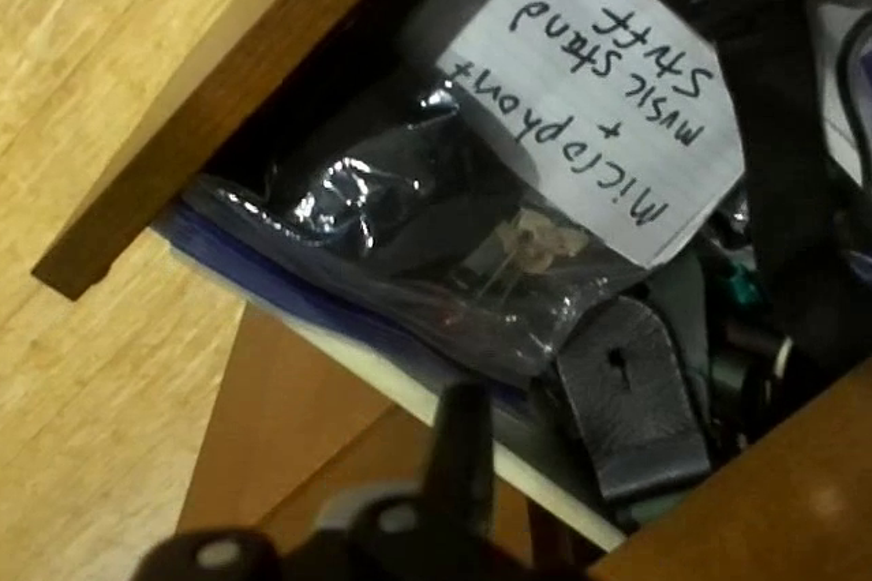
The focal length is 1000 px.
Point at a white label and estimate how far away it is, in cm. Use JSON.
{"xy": [582, 68], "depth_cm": 33.6}
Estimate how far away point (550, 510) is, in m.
0.413
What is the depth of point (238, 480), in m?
0.734
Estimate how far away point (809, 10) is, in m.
0.311
